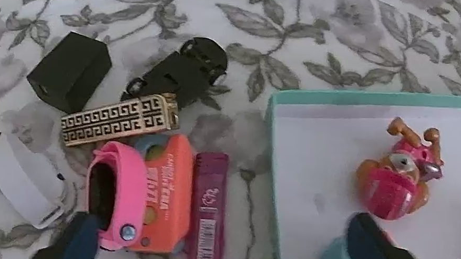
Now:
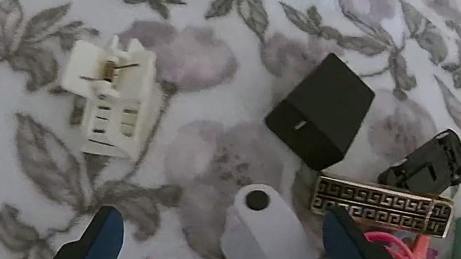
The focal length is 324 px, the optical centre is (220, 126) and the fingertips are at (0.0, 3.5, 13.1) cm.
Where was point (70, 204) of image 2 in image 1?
out of view
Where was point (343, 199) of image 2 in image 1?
[77, 127]
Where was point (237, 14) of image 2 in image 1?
[29, 38]
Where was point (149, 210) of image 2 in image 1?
out of view
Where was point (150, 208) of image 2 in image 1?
out of view
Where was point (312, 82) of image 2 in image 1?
[48, 57]
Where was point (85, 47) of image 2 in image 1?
out of view
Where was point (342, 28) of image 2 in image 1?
[109, 9]
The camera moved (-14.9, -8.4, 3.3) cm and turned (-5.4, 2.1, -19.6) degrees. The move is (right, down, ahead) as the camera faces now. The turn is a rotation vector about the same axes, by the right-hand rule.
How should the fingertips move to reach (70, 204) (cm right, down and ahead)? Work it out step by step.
In image 1: out of view, so can't triangulate
Depth ≈ 13.9 cm
Right of the camera ≈ -7.2 cm
Down from the camera ≈ 3.7 cm
From the fingertips = (right, down, depth) − fingertips = (-7.2, 3.7, 13.9) − (0.0, 3.5, 13.1) = (-7.2, 0.2, 0.8) cm
Is that point where the fingertips would close? no
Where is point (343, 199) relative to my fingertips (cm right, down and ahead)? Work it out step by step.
In image 1: (77, 127)
Lens distortion: too large to triangulate
Depth ≈ 15.0 cm
Right of the camera ≈ 6.1 cm
Down from the camera ≈ 3.6 cm
From the fingertips = (right, down, depth) − fingertips = (6.1, 3.6, 15.0) − (0.0, 3.5, 13.1) = (6.1, 0.1, 1.9) cm
Is that point where the fingertips would close? no
